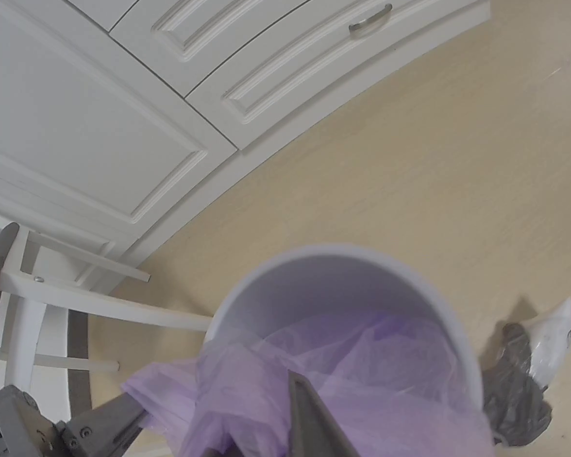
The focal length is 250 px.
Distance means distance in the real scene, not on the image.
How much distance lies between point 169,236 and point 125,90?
17.95 inches

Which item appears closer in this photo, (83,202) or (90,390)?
(83,202)

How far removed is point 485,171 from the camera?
364mm

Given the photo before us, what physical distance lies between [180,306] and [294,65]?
62.2 centimetres

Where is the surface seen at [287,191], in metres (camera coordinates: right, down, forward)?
(0.006, -0.084, 0.571)

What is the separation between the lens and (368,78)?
0.544 metres

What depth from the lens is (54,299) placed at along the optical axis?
0.802 ft

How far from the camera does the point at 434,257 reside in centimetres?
36.3

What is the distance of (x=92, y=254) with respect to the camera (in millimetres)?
573

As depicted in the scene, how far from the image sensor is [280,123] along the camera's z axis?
57.3cm

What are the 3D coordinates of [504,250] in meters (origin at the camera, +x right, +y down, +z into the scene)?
(0.331, 0.027, 0.310)

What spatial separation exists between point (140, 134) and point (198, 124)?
123mm

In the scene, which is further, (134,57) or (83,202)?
(83,202)

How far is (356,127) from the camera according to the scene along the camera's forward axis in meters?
0.543

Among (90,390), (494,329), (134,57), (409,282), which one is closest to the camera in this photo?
(409,282)

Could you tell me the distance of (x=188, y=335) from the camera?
55.4 centimetres

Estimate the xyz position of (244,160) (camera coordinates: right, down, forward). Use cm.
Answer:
(-10.3, -17.2, 62.6)

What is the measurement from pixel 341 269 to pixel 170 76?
443 mm

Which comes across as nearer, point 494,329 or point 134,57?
point 494,329

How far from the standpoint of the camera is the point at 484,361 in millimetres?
267

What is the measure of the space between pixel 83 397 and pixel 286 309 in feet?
3.393

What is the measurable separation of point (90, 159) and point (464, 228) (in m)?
0.721

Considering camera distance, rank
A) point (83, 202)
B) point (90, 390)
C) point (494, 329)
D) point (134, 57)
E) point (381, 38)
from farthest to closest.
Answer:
point (90, 390) > point (83, 202) > point (381, 38) > point (134, 57) > point (494, 329)
